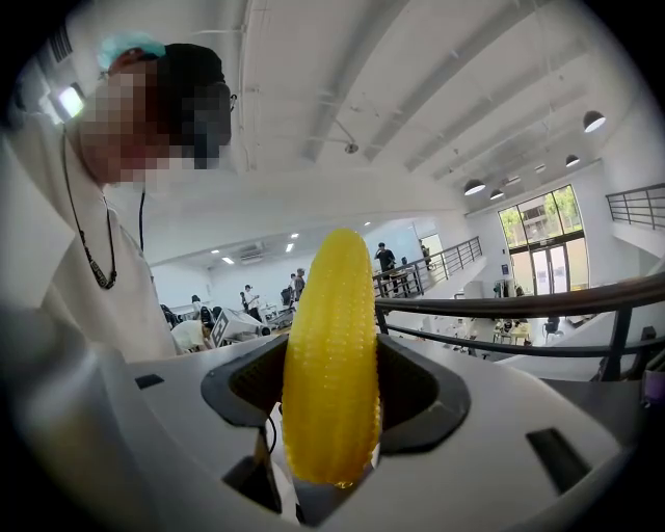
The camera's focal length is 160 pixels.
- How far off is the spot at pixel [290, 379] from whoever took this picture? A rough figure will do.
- 70 millimetres.
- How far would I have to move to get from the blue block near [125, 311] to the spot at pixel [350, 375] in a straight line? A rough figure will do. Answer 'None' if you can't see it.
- None
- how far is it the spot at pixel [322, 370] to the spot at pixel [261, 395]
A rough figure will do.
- 35 millimetres.
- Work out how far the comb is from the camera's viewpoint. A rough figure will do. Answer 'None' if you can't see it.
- None
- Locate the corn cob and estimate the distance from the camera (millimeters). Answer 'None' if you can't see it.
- [336, 302], 88 millimetres
